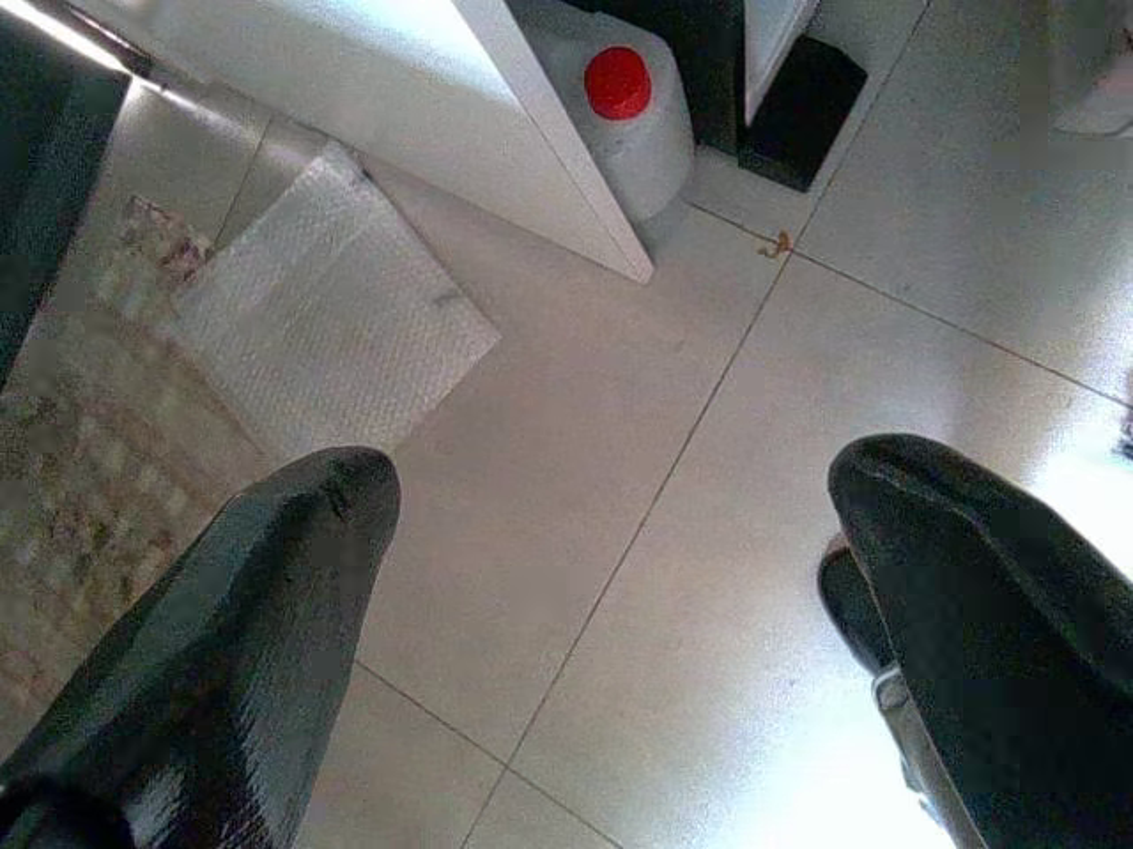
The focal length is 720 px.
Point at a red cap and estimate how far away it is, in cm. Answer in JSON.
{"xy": [620, 87], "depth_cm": 42.8}
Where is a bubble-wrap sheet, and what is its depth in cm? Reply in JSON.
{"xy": [328, 326], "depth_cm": 73.6}
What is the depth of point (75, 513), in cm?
84.9
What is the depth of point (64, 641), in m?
0.862
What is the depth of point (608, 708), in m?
0.658
